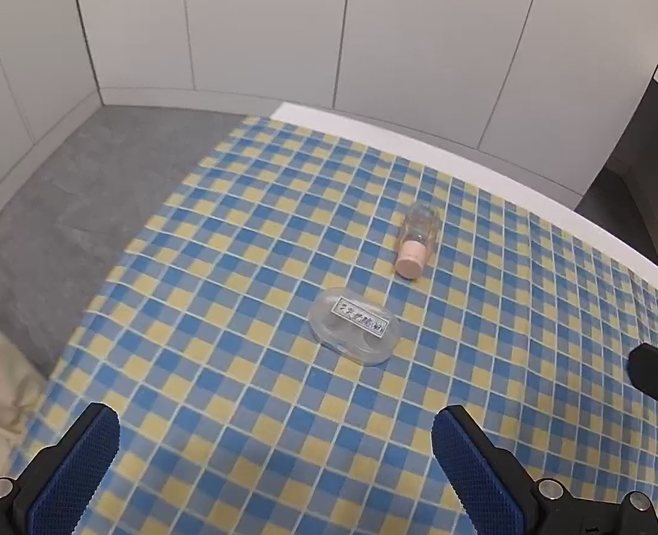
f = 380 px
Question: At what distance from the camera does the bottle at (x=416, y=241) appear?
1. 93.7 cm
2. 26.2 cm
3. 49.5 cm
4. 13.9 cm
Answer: 2.

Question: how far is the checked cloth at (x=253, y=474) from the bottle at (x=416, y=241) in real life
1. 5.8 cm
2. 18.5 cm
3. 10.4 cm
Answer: 2.

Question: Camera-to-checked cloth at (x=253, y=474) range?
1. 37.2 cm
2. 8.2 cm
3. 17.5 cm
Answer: 3.

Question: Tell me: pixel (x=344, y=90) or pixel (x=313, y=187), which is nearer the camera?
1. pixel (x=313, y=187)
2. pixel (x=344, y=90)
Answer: 1.

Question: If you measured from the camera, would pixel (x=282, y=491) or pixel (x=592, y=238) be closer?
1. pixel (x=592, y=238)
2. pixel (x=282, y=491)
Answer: 2.

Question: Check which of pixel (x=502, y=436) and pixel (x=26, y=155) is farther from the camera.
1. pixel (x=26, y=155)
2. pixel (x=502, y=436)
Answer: 1.

